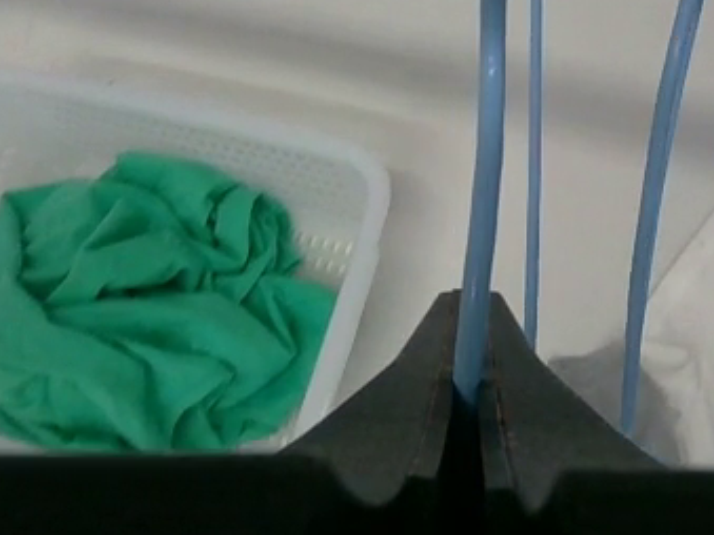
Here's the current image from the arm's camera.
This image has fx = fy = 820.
Farther one, point (x=525, y=47) or point (x=222, y=30)? Tell me briefly. Answer: Probably point (x=222, y=30).
What depth does the camera see point (x=597, y=110) at? Tell me briefly. Answer: About 57.6 centimetres from the camera.
quick q: point (x=693, y=432) farther from cam than point (x=506, y=321)? Answer yes or no. Answer: Yes.
Could you estimate how far point (x=154, y=177) is from the camera? Answer in a sentence. Answer: It's roughly 60.2 centimetres from the lens.
Length of the straight line joining point (x=597, y=110) and point (x=222, y=30)? Tell me briefly. Answer: About 32.4 centimetres.
How far away does point (x=45, y=407) sit from the point where this was shot? Tell me briefly. Answer: Depth: 56.0 centimetres.
